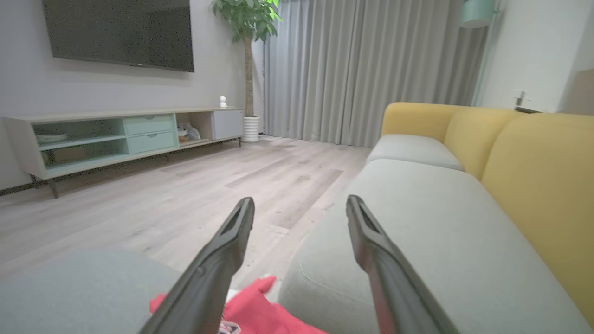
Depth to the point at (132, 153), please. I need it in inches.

70.4 inches or so.

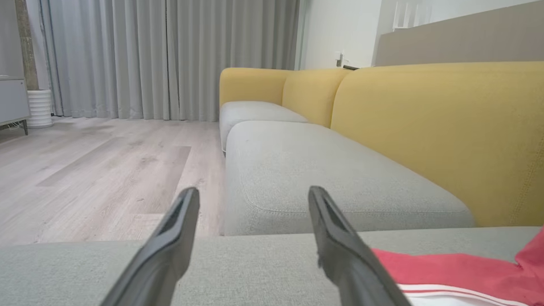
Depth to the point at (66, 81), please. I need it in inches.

122.8 inches or so.

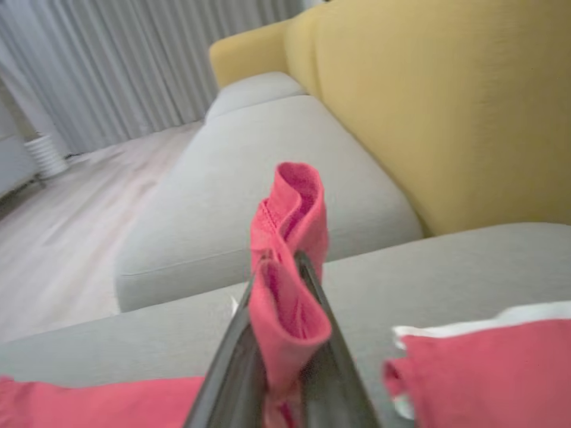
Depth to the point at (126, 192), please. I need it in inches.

73.6 inches or so.

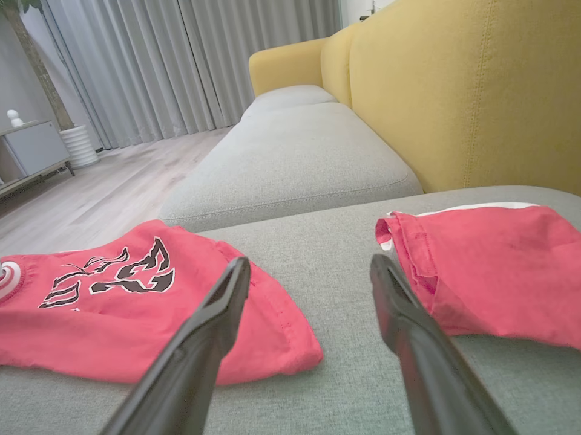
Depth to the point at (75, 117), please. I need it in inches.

131.2 inches or so.

